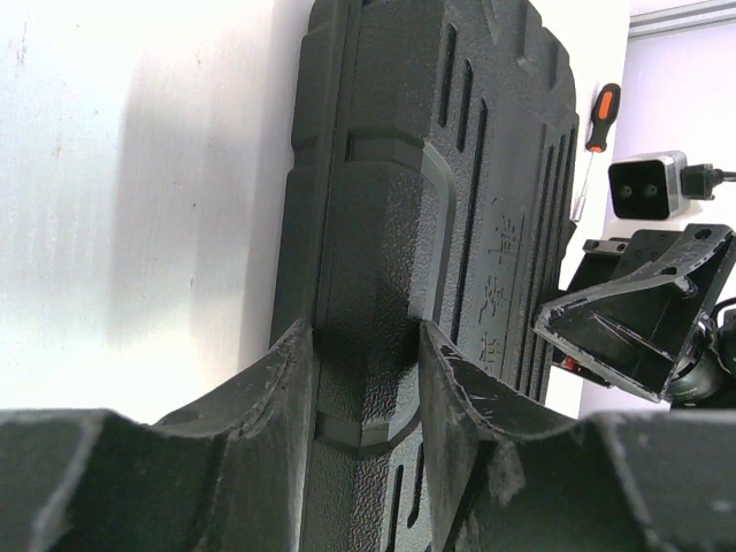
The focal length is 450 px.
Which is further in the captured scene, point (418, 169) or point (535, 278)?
point (535, 278)

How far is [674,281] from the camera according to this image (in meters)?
0.223

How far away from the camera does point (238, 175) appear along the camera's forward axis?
16.3cm

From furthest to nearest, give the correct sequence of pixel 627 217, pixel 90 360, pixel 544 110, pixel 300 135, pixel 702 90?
pixel 702 90
pixel 627 217
pixel 544 110
pixel 300 135
pixel 90 360

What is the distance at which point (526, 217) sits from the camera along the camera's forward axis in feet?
0.656

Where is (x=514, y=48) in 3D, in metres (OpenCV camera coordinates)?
(0.057, -0.091, 0.178)

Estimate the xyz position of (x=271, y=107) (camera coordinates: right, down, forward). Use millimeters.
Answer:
(-38, -65, 172)

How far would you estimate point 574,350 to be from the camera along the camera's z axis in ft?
0.731

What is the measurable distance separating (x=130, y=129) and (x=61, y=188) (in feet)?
0.086

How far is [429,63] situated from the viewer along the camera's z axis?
0.443ft

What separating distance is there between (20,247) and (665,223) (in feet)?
1.121

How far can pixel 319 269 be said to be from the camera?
146 millimetres

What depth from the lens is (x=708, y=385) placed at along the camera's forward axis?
30.3cm

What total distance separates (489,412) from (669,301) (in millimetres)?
210

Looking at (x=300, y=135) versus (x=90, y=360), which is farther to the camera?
(x=300, y=135)

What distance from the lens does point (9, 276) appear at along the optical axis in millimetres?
112

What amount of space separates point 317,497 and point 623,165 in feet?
0.950
